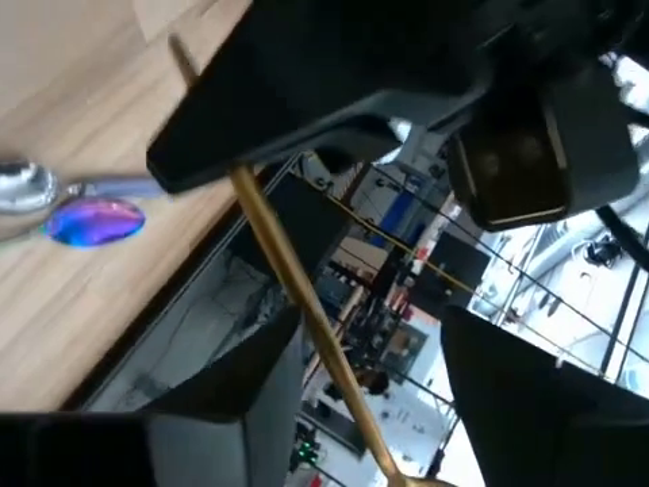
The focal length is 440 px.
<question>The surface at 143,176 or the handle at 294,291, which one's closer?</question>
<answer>The handle at 294,291</answer>
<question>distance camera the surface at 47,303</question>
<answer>~341 millimeters</answer>
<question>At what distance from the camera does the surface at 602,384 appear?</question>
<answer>~66 millimeters</answer>
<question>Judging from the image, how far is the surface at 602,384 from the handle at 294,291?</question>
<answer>~71 millimeters</answer>
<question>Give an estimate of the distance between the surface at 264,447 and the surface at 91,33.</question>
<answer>~272 millimeters</answer>
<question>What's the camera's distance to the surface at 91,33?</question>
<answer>~256 millimeters</answer>
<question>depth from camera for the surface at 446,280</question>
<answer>~3195 millimeters</answer>
